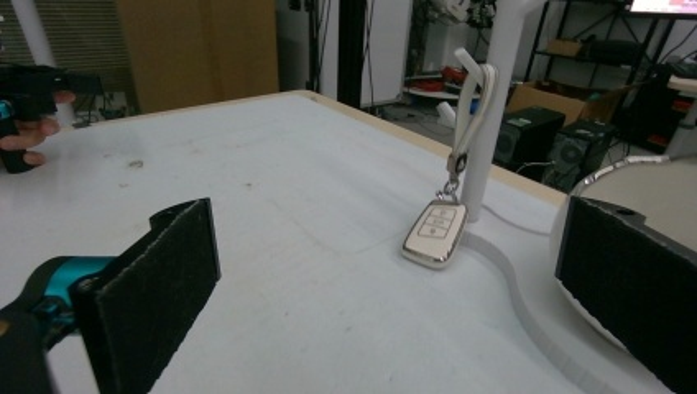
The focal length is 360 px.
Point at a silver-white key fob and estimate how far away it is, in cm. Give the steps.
Location: (434, 235)
Endpoints: (416, 223), (458, 242)
Size in the image = sqrt((458 - 416)^2 + (242 - 223)^2) = 46 px
Real size: about 3.9 cm
Distance = focal length * real size / size in the image = 360 * 3.9 / 46 = 30.5 cm
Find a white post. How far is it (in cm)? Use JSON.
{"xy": [500, 61], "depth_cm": 26.4}
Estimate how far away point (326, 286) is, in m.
0.272
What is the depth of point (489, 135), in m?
0.291
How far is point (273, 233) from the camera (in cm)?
32.8
